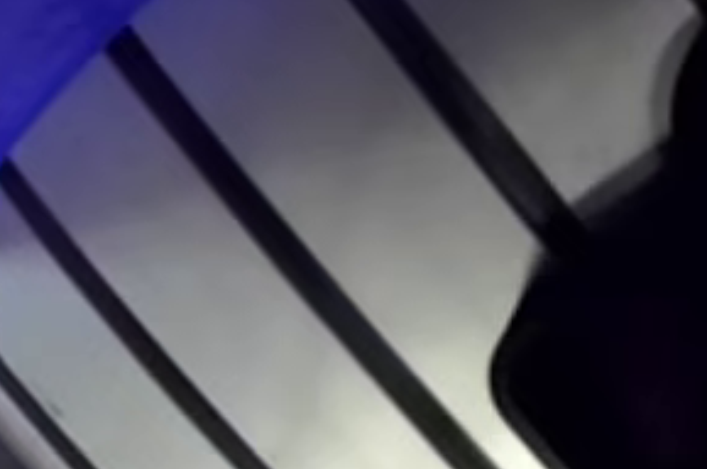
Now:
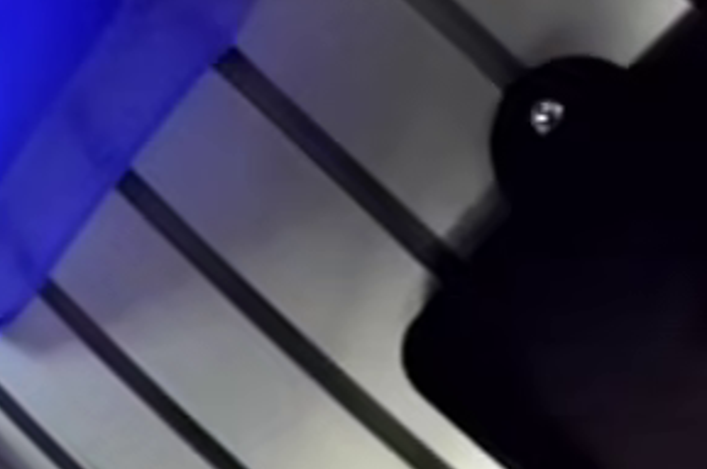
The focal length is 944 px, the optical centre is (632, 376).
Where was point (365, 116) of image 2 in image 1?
[485, 8]
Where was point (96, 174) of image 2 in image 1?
[74, 39]
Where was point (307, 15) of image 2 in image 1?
out of view
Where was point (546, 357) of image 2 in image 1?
[683, 392]
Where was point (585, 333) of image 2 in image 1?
out of view
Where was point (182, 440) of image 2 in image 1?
[163, 393]
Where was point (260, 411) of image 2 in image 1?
[271, 378]
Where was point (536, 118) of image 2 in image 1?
out of view
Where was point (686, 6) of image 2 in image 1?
out of view
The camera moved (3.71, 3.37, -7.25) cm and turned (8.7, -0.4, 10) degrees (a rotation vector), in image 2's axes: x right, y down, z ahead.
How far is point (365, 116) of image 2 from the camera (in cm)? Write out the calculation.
In image 1: (485, 8)
Lens distortion: too large to triangulate
Depth ≈ 23.7 cm
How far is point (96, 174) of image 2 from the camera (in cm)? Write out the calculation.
In image 1: (74, 39)
Lens distortion: too large to triangulate
Depth ≈ 22.2 cm
